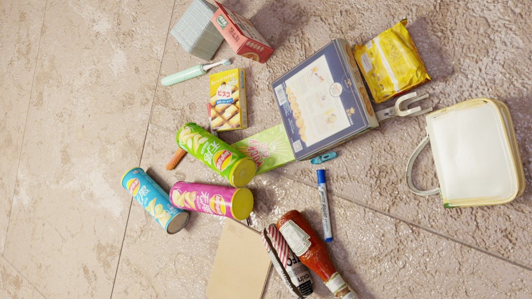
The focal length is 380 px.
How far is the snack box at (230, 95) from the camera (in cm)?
90.0
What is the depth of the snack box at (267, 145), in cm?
84.6
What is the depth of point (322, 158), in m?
0.76
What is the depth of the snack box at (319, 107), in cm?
74.8
